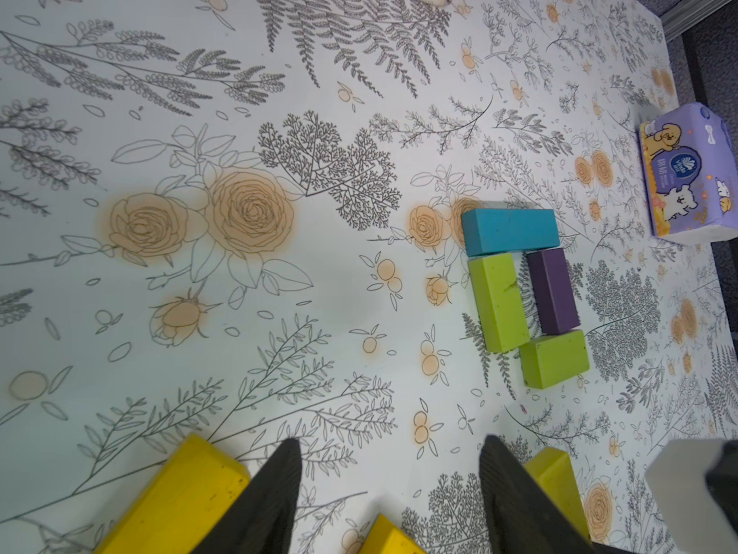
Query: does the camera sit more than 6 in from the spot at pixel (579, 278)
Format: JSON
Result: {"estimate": true}
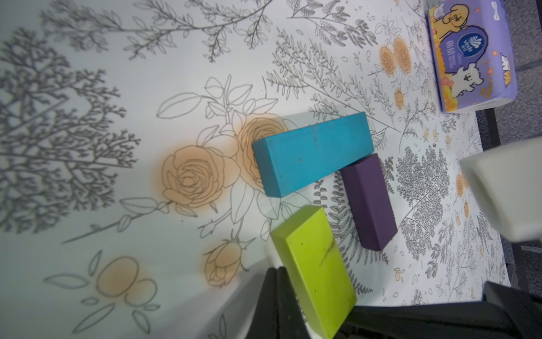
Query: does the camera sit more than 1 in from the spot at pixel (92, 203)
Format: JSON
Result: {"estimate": true}
